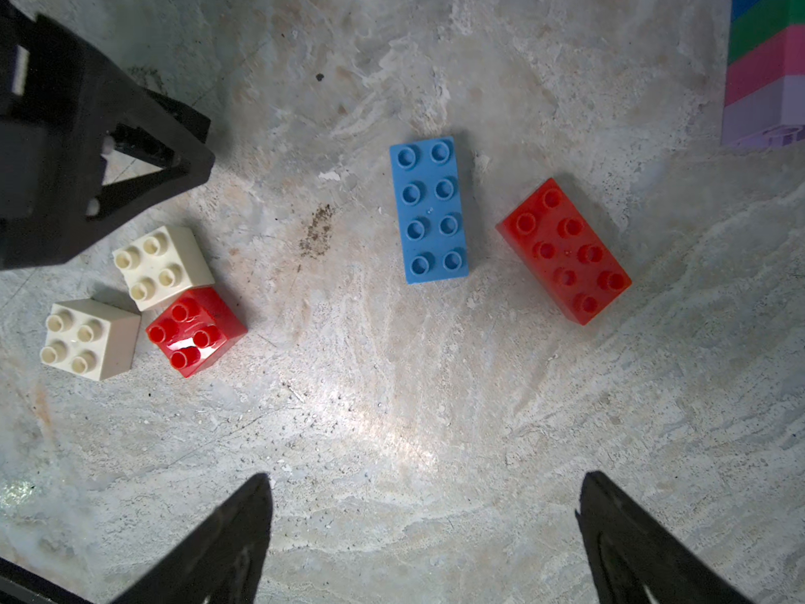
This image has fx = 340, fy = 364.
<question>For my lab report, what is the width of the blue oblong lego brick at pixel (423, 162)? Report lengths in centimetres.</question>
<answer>The blue oblong lego brick at pixel (423, 162): about 3 cm.</answer>
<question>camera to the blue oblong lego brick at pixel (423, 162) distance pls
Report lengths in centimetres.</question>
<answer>It's 17 cm away.</answer>
